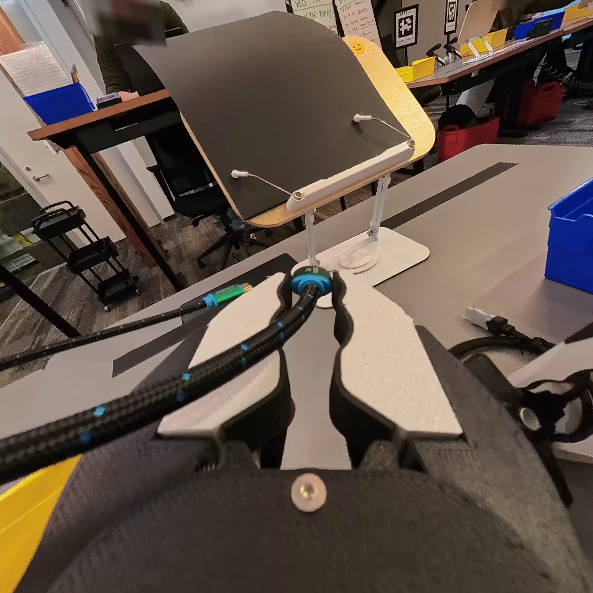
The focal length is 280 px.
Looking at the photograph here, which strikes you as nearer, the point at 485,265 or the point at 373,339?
the point at 373,339

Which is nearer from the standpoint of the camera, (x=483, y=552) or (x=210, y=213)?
(x=483, y=552)

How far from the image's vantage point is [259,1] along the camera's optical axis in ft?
11.90

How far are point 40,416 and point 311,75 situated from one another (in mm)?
682

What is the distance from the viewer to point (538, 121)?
269.3 cm

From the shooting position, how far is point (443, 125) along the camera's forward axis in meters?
2.57

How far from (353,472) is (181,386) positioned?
41 millimetres

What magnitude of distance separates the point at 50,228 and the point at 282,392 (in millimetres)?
2413

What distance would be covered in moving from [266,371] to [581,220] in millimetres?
391

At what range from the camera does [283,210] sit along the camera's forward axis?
14.91 inches

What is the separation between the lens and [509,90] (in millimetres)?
2557

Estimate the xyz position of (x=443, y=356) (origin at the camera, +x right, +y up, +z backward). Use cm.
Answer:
(4.3, -1.7, -7.9)

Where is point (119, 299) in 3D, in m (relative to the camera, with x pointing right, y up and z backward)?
(-1.401, -0.027, -2.300)

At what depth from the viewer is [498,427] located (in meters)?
0.06

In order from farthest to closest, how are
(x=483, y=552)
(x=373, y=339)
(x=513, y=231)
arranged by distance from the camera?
(x=513, y=231) → (x=373, y=339) → (x=483, y=552)

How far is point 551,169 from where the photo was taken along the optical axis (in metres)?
0.57

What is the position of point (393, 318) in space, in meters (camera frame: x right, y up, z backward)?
(0.033, -0.008, -0.094)

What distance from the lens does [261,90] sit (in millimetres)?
418

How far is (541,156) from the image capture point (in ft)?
2.07

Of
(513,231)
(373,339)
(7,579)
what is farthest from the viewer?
(513,231)

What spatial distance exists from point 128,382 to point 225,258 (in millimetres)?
1697

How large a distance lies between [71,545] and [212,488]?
0.92 inches

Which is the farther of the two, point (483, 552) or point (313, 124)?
point (313, 124)
